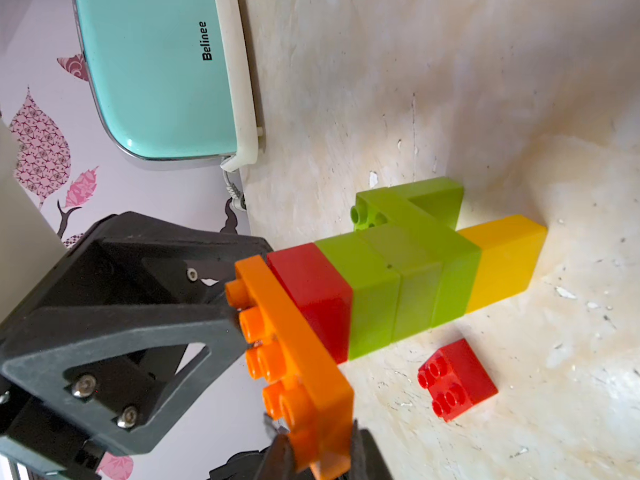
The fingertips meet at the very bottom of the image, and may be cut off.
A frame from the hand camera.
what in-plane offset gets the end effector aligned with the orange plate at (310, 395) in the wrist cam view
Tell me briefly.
0.1 inches left and 0.7 inches up, then it's aligned.
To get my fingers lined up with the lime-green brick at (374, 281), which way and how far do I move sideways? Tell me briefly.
Close to 0.7 inches right.
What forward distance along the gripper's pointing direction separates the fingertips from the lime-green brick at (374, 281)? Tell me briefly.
Around 1.7 inches forward.
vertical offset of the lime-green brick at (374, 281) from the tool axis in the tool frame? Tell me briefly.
0.9 inches up relative to the gripper axis.
